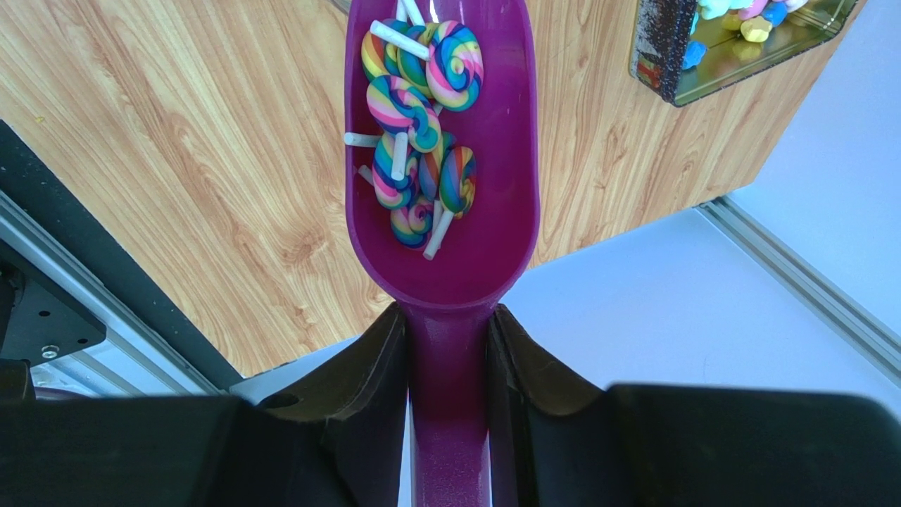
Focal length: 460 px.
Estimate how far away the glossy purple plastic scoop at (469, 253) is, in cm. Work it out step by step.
True size: about 4.4 cm
Endpoints: (356, 253), (531, 253)
Apparent size = 531 - 356 = 175 px
Depth = focal length * true size / apparent size = 460 * 4.4 / 175 = 11.6 cm
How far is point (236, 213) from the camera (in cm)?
33.4
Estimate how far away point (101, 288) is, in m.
0.35
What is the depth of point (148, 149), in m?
0.28
